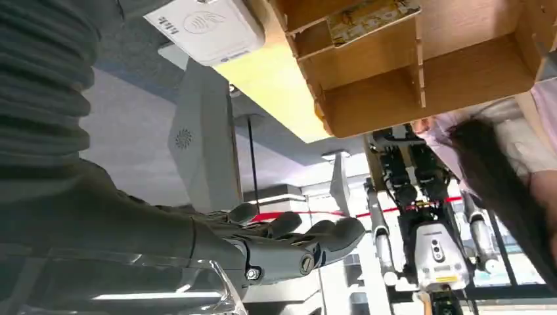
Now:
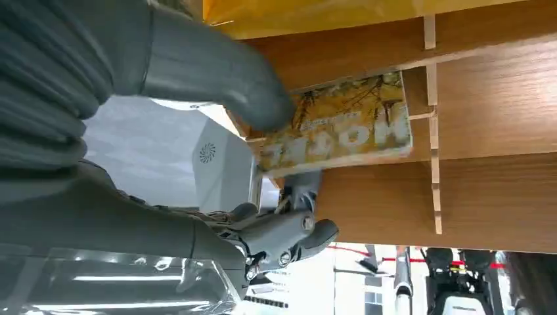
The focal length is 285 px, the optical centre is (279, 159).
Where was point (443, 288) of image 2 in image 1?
[412, 223]
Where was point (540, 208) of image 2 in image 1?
[479, 77]
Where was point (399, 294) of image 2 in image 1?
[377, 236]
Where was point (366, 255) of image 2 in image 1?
[341, 215]
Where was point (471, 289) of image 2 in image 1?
[435, 217]
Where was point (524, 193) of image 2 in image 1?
[469, 71]
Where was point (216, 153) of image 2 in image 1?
[193, 138]
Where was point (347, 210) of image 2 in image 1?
[359, 111]
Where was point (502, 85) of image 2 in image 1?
out of view
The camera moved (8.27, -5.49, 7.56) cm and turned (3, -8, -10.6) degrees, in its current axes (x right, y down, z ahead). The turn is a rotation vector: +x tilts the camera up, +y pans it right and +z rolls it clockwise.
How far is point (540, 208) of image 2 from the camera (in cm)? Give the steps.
Match in image 1: (479, 77)
Lens distortion: small
With the camera's turn undone = (479, 77) rotated by (-3, 8, 10.6) degrees = (555, 130)
Parallax in y = 130 - 208 = -78 px
Pixels from centre = 130 - 159 = -29 px
Depth = (focal length · move down - pixels from centre · move ahead) / parallax = (285 · (-5.49) - (-29) · 7.56) / (-78) = (-1564.65 - (-219.24)) / (-78) = -1345.41 / (-78) = 17.2 cm
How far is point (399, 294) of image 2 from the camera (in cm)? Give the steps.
Match in image 1: (377, 236)
Lens distortion: small
With the camera's turn undone = (377, 236) rotated by (-3, 8, 10.6) degrees = (407, 279)
Parallax in y = 279 - 294 = -15 px
Pixels from centre = 279 - 159 = 120 px
Depth = (focal length · move down - pixels from centre · move ahead) / parallax = (285 · (-5.49) - 120 · 7.56) / (-15) = (-1564.65 - 907.2) / (-15) = -2471.85 / (-15) = 164.8 cm
